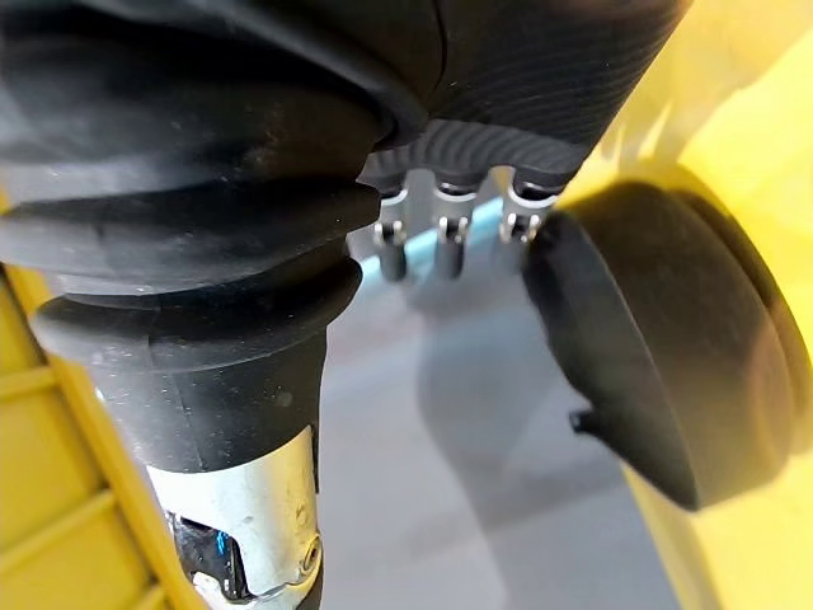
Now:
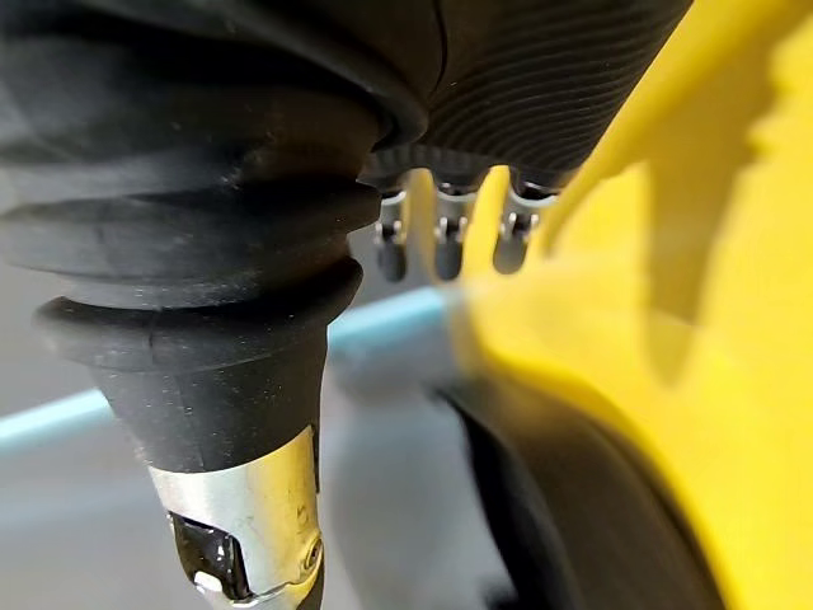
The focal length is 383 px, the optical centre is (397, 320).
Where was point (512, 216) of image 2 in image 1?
on the gripper
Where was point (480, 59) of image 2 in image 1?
on the gripper
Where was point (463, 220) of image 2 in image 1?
on the gripper
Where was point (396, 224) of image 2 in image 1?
on the gripper
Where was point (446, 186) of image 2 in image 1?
on the gripper
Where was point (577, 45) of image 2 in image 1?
on the gripper
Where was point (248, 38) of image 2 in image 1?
on the gripper
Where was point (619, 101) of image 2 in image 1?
on the gripper
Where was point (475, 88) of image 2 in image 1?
on the gripper
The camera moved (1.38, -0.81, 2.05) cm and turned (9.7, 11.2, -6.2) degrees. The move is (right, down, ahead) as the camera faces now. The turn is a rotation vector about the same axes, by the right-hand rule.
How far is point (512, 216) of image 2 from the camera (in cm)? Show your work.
Same point in image 1: it moves with the camera, so can't triangulate
Depth ≈ 15.2 cm
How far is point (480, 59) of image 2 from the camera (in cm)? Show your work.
Same point in image 1: it moves with the camera, so can't triangulate
Depth ≈ 7.0 cm
